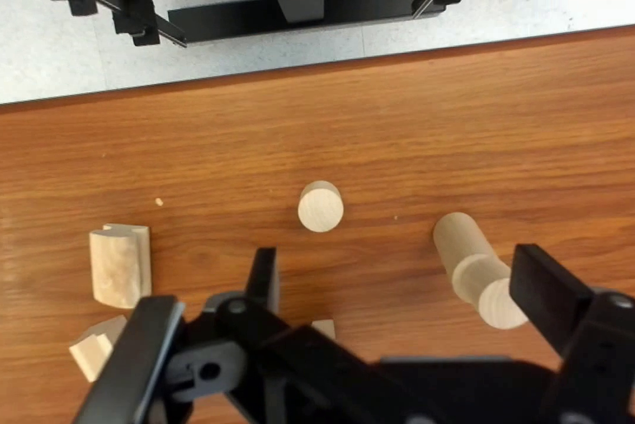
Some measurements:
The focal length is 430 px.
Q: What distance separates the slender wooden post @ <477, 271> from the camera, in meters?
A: roughly 0.240 m
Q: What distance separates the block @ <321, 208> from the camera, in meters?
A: roughly 0.275 m
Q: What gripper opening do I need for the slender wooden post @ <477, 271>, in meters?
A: roughly 0.032 m
